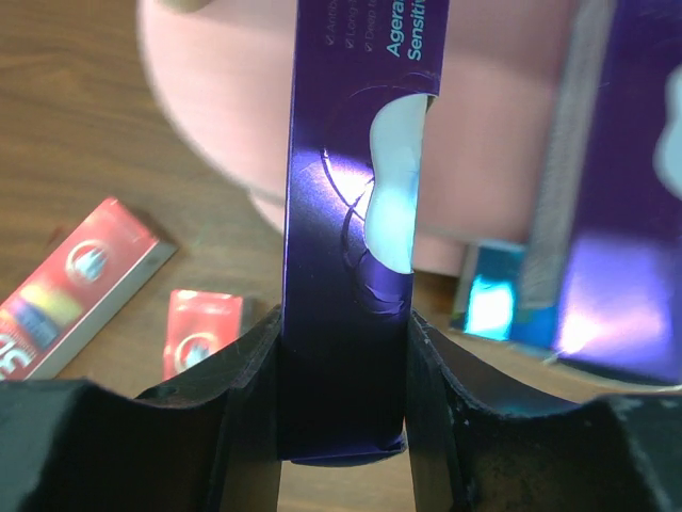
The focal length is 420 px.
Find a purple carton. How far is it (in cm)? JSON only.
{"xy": [368, 61], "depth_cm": 11.4}
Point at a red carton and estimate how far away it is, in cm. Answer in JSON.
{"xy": [50, 317], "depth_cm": 31.7}
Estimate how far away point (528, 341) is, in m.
0.140
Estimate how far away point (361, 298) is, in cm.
11.7
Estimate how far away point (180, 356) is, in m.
0.314
